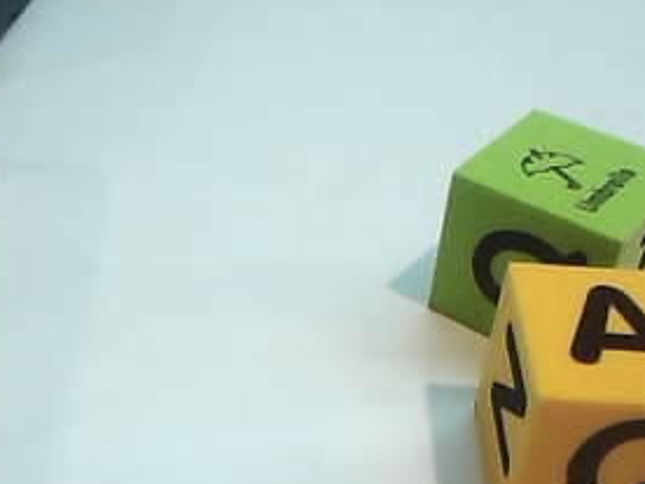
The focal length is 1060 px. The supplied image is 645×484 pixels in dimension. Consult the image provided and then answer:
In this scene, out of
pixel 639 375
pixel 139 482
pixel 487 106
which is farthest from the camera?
pixel 487 106

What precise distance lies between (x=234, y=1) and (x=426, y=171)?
16.5cm

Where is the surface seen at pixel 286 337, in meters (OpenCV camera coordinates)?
(-0.011, 0.029, 0.315)

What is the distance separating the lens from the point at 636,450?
23.5cm

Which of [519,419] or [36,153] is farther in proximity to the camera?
[36,153]

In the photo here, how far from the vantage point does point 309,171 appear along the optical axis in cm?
39.3

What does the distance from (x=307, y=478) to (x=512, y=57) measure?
271mm

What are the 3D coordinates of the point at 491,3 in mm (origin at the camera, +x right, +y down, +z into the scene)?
(83, -117, 531)

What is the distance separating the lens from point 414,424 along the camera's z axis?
0.29m

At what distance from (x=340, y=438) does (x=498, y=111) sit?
20.3 cm

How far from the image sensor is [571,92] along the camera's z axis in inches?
18.12

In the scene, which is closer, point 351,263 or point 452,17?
point 351,263

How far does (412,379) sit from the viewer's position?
0.996 feet

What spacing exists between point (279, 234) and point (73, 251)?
6.8 cm

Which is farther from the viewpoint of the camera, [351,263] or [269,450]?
[351,263]

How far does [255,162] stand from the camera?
39.4cm

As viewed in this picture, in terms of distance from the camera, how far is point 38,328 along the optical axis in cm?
30.9

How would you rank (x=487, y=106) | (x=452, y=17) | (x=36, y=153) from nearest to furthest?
(x=36, y=153)
(x=487, y=106)
(x=452, y=17)

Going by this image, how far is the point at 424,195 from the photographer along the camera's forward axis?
385 mm

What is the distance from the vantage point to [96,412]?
283 millimetres

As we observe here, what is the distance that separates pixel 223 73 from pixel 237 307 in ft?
0.52

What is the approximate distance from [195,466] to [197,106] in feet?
0.64

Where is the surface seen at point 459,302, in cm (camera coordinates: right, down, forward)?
(4.1, 1.9, 32.2)
